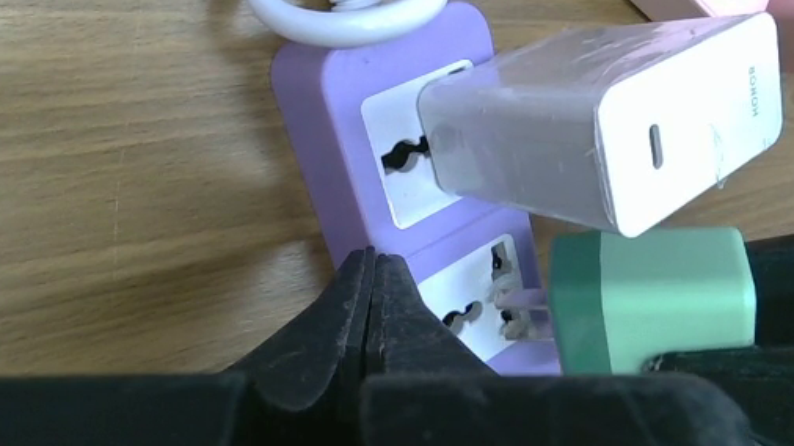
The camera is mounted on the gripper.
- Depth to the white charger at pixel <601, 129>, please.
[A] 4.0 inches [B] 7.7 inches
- [A] 4.0 inches
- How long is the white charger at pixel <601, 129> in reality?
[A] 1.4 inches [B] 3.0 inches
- [B] 3.0 inches
